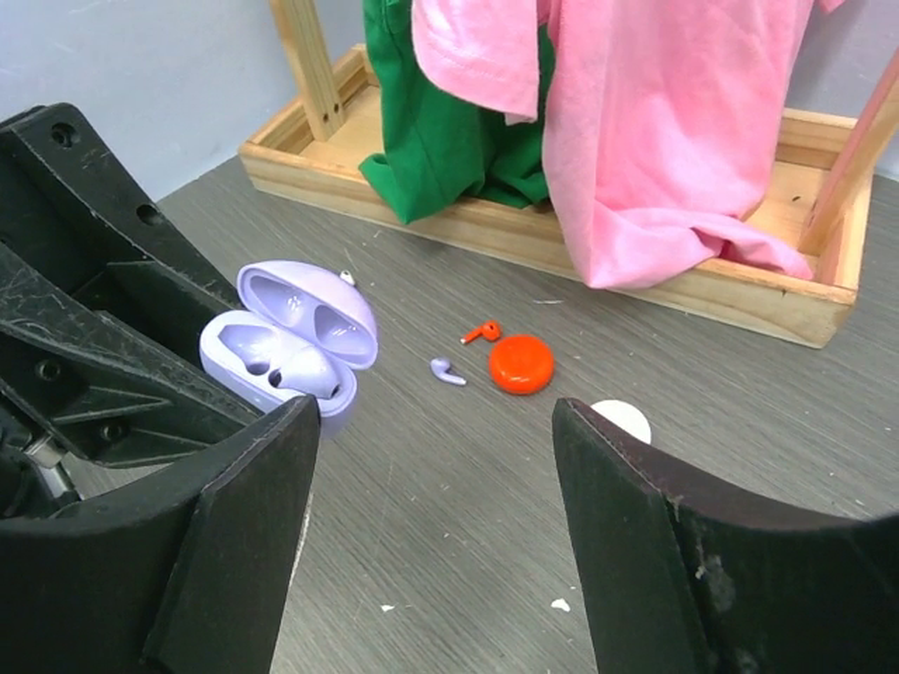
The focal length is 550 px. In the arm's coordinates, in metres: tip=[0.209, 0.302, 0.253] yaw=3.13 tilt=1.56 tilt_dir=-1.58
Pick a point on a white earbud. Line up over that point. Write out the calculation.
White earbud: at (306, 372)
Going straight down, the gripper lands at: (480, 619)
Error right in the image ≈ -0.035 m
Error up in the image ≈ 0.010 m
Image right, in the arm's axes = (cos(yaw), sin(yaw)) = (cos(3.13), sin(3.13)) = (-1.000, 0.012)
Image up, in the arm's axes = (-sin(yaw), cos(yaw)) = (-0.012, -1.000)
Move = error right * image right + error up * image up = -0.035 * (-1.000, 0.012) + 0.010 * (-0.012, -1.000) = (0.035, -0.010) m
Goal = tip + move = (0.209, 0.302) + (0.035, -0.010) = (0.244, 0.292) m
Distance to move = sqrt(0.035^2 + (-0.010)^2) = 0.036 m
Lined up already (within 0.02 m)? 0.036 >= 0.02, so no
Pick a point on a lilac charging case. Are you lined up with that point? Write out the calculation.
Lilac charging case: at (301, 305)
Going straight down, the gripper lands at: (480, 619)
Error right in the image ≈ -0.037 m
Error up in the image ≈ 0.030 m
Image right, in the arm's axes = (cos(yaw), sin(yaw)) = (cos(3.13), sin(3.13)) = (-1.000, 0.012)
Image up, in the arm's axes = (-sin(yaw), cos(yaw)) = (-0.012, -1.000)
Move = error right * image right + error up * image up = -0.037 * (-1.000, 0.012) + 0.030 * (-0.012, -1.000) = (0.037, -0.030) m
Goal = tip + move = (0.209, 0.302) + (0.037, -0.030) = (0.246, 0.272) m
Distance to move = sqrt(0.037^2 + (-0.030)^2) = 0.048 m
Lined up (within 0.02 m)? 0.048 >= 0.02, so no
